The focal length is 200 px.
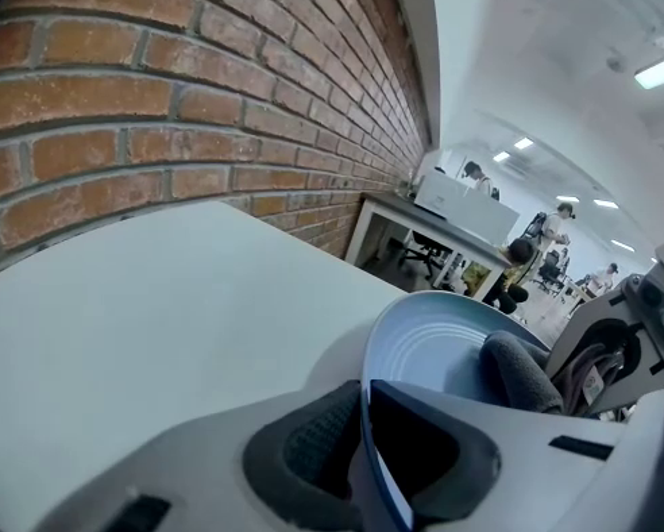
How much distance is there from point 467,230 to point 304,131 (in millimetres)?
1113

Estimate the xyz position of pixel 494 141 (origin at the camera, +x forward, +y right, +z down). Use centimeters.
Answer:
(256.4, 266.6, -222.7)

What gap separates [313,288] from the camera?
209 millimetres

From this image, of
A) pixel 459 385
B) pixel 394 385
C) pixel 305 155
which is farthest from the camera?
pixel 305 155

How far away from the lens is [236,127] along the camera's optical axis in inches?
12.20

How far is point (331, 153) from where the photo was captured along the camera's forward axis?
1.952 feet

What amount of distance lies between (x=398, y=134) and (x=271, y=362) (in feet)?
4.277

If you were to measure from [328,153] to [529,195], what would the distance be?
471.3cm

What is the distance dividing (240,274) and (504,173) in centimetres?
489.7

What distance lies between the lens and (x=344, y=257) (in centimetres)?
117.6

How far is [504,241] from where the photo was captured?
39.05 inches

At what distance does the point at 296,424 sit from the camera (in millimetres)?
61

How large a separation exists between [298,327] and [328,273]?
0.090 meters

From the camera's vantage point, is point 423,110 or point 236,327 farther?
point 423,110

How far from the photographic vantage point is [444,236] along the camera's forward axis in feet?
2.843

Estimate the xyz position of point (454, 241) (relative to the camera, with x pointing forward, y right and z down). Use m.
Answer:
(0.850, 0.565, -0.126)

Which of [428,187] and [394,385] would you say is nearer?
[394,385]

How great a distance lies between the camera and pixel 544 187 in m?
2.679

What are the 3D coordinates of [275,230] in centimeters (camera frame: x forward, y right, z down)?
(29.9, -8.2, -5.3)

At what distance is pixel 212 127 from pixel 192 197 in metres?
0.115

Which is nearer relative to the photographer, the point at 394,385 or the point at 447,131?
the point at 394,385

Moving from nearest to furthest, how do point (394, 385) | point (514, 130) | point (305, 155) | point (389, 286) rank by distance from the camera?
point (394, 385)
point (389, 286)
point (305, 155)
point (514, 130)

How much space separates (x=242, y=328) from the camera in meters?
0.146
